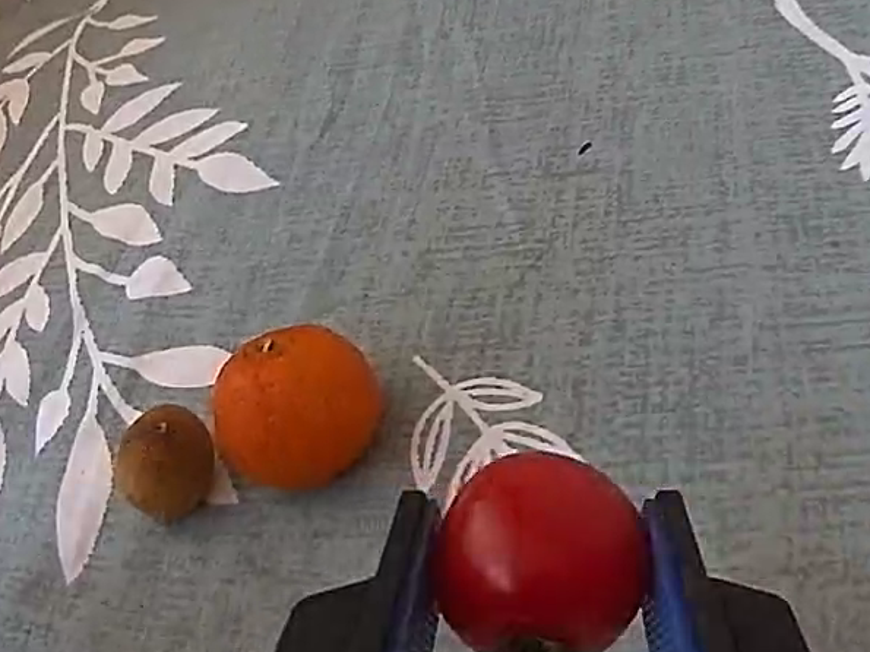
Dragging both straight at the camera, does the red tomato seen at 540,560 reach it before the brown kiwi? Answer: yes
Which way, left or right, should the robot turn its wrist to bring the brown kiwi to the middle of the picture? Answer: left
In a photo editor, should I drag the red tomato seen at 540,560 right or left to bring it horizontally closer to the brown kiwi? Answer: left
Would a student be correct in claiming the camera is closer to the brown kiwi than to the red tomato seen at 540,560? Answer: no
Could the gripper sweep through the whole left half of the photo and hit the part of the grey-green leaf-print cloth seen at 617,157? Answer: no
